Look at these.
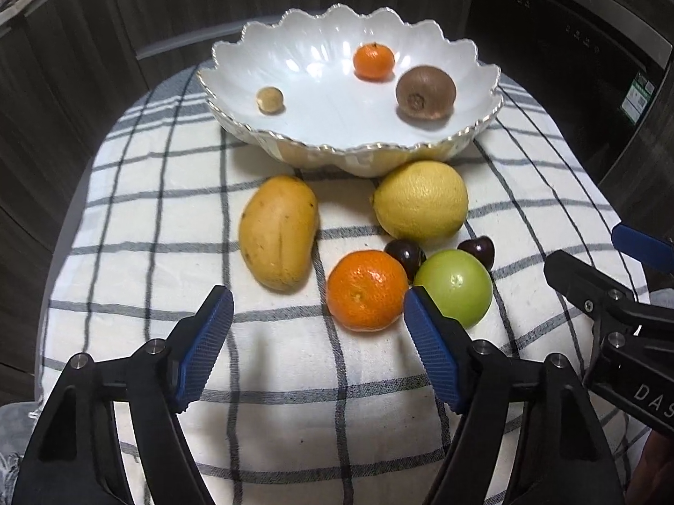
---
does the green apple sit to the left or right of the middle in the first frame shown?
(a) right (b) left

(a) right

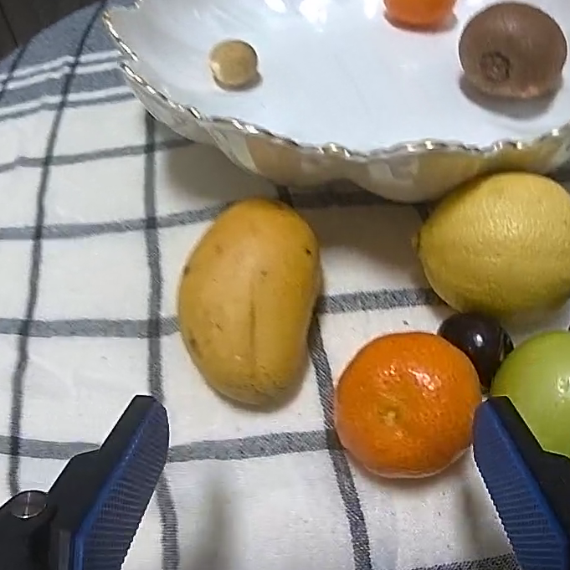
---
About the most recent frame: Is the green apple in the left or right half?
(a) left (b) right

(b) right

